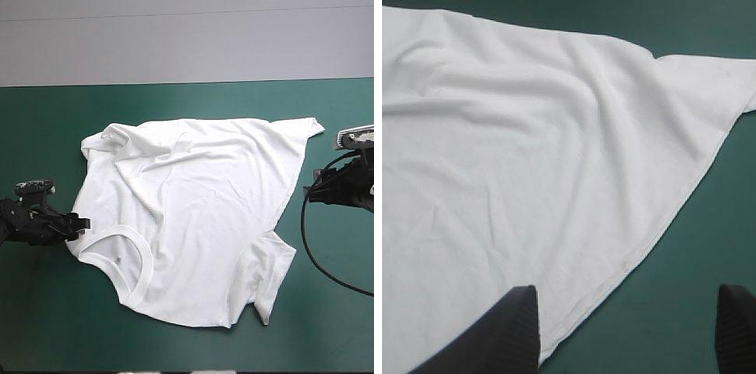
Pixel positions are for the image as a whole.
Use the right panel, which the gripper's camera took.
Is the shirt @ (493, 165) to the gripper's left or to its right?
Left.

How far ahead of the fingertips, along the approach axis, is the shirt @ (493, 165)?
291 mm.

